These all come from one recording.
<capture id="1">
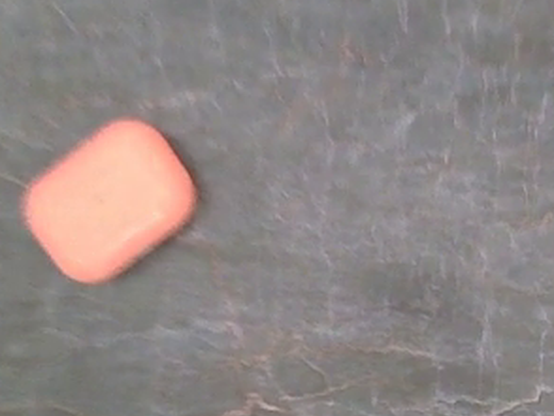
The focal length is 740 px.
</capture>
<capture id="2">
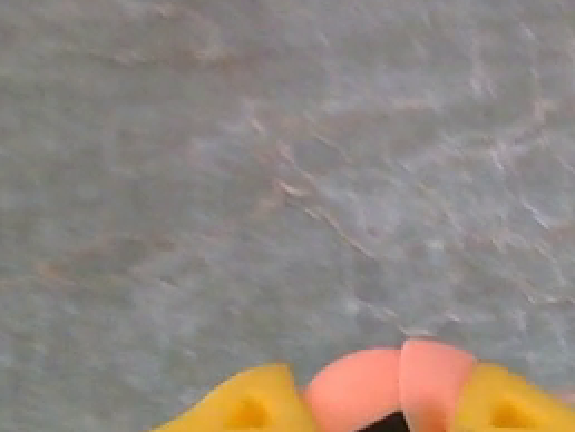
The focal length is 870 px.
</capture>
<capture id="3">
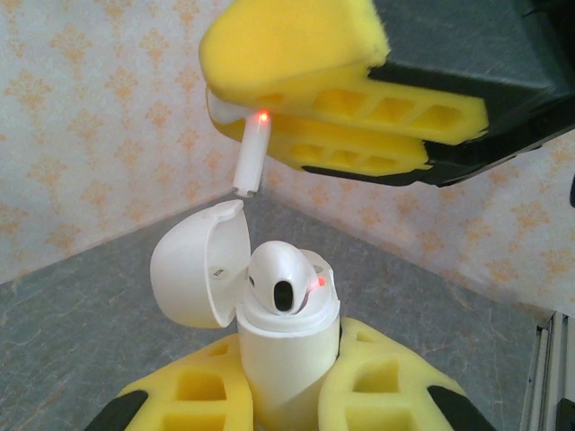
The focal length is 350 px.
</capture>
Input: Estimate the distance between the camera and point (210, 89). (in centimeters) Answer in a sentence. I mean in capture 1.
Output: Measured from the camera, point (210, 89) is 28.9 cm away.
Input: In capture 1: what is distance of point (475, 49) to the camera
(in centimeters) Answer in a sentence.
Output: By my estimate, point (475, 49) is 27.1 cm from the camera.
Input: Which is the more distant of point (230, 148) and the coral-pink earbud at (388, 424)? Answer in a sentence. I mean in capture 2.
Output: Of point (230, 148) and the coral-pink earbud at (388, 424), the camera is farther from point (230, 148).
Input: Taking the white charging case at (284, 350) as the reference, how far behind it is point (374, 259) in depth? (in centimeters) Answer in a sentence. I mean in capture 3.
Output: Point (374, 259) is farther from the camera than the white charging case at (284, 350) by 66.6 cm.
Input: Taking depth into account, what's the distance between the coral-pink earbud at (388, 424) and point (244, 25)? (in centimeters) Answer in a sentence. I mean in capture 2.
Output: The distance of the coral-pink earbud at (388, 424) from point (244, 25) is about 28.4 cm.
